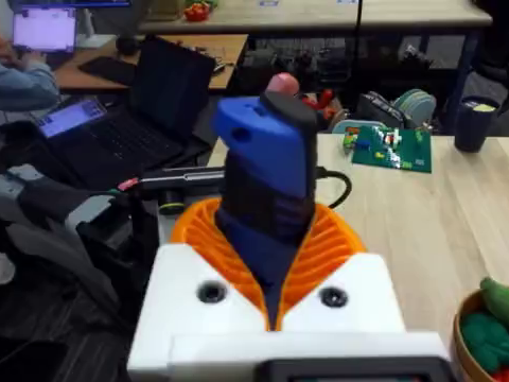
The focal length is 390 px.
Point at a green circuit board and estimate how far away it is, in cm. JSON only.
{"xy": [387, 148], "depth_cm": 88.4}
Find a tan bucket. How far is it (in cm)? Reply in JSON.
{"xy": [467, 317], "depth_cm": 44.5}
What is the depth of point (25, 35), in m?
1.77
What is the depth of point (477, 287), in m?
0.57
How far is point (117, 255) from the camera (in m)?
0.39
